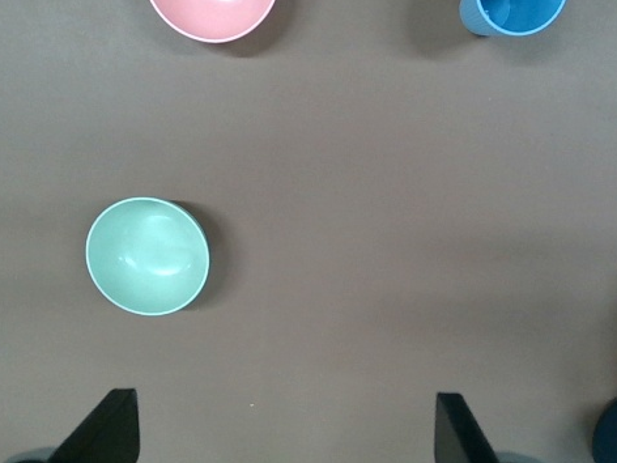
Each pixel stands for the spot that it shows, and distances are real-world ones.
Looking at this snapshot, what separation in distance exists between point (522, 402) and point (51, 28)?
2.356 ft

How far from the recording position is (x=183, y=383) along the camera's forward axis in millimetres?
655

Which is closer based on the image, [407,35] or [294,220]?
[407,35]

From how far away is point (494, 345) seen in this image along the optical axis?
0.629 metres

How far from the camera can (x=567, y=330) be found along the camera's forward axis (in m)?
0.621

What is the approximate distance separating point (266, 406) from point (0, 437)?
0.355 m

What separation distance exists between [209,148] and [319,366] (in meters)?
0.301

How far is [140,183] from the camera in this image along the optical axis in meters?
0.594

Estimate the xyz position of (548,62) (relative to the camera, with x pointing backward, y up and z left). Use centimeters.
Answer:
(-54.5, 18.8, -26.6)

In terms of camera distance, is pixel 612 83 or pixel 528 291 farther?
pixel 528 291

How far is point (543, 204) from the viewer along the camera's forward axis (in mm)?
583

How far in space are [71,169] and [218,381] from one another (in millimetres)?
314

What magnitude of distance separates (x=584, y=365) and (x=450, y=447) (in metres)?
0.605

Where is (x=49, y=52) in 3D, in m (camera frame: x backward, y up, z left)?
(-0.560, 0.197, 0.287)

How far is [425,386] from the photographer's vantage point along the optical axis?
645mm

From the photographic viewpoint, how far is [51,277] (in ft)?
2.051

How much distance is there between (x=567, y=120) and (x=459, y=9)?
6.93 inches

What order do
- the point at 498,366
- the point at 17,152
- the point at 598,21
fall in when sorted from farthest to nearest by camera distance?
the point at 498,366, the point at 17,152, the point at 598,21

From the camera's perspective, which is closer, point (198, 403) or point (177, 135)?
point (177, 135)

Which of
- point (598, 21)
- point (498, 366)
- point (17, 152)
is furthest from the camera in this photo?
point (498, 366)

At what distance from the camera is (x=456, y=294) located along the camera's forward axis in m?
0.614

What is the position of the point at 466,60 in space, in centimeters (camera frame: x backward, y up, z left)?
(-54.8, 18.9, -17.4)

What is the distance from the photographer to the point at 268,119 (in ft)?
1.870
